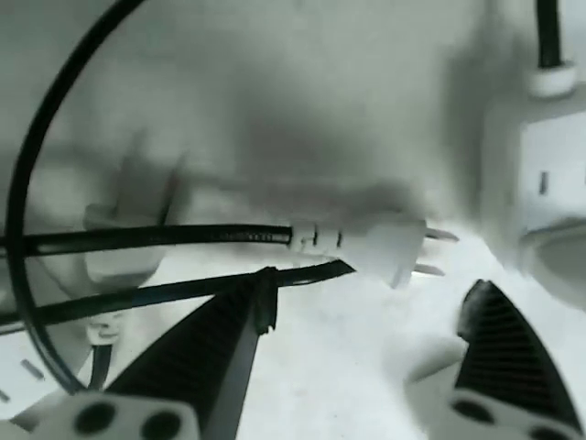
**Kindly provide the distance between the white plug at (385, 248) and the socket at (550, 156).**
About 4.9 cm

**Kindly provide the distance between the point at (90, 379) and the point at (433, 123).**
About 12.9 cm

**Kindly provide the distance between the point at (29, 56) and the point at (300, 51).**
About 6.5 cm

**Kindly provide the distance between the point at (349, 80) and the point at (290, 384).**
About 10.3 cm

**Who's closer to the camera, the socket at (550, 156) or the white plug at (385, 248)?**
The socket

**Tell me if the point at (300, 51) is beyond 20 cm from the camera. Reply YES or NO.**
NO

